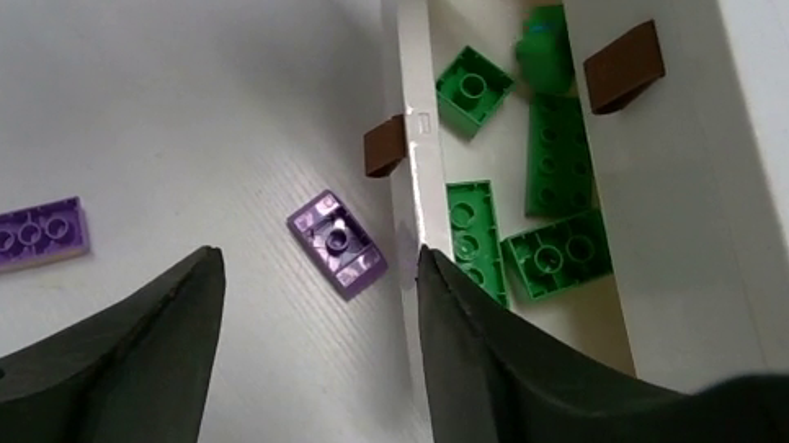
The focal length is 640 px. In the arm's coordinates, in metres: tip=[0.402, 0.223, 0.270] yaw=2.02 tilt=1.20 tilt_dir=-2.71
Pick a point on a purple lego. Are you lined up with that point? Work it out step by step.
Purple lego: at (322, 224)
Where the gripper would land if lowered vertically: (315, 348)
Gap right in the picture ≈ 0.003 m
Gap up in the picture ≈ 0.072 m
Picture right, in the arm's axes = (cos(yaw), sin(yaw)) = (cos(2.02), sin(2.02)) = (-0.434, 0.901)
Picture up, in the arm's axes = (-sin(yaw), cos(yaw)) = (-0.901, -0.434)
Move = gap right × picture right + gap up × picture up = 0.003 × (-0.434, 0.901) + 0.072 × (-0.901, -0.434) = (-0.066, -0.029) m
New position = tip + move = (0.402, 0.223) + (-0.066, -0.029) = (0.336, 0.194) m
Length of the move = √((-0.066)² + (-0.029)²) = 0.072 m
Lined up (within 0.02 m)? 0.072 ≥ 0.02, so no
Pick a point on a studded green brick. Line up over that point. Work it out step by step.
Studded green brick: at (554, 257)
Where the gripper would land if lowered vertically: (315, 348)
Gap right in the picture ≈ 0.111 m
Gap up in the picture ≈ 0.034 m
Picture right, in the arm's axes = (cos(yaw), sin(yaw)) = (cos(2.02), sin(2.02)) = (-0.434, 0.901)
Picture up, in the arm's axes = (-sin(yaw), cos(yaw)) = (-0.901, -0.434)
Move = gap right × picture right + gap up × picture up = 0.111 × (-0.434, 0.901) + 0.034 × (-0.901, -0.434) = (-0.079, 0.085) m
New position = tip + move = (0.402, 0.223) + (-0.079, 0.085) = (0.323, 0.308) m
Length of the move = √((-0.079)² + 0.085²) = 0.116 m
Lined up already (within 0.02 m)? 0.116 ≥ 0.02, so no
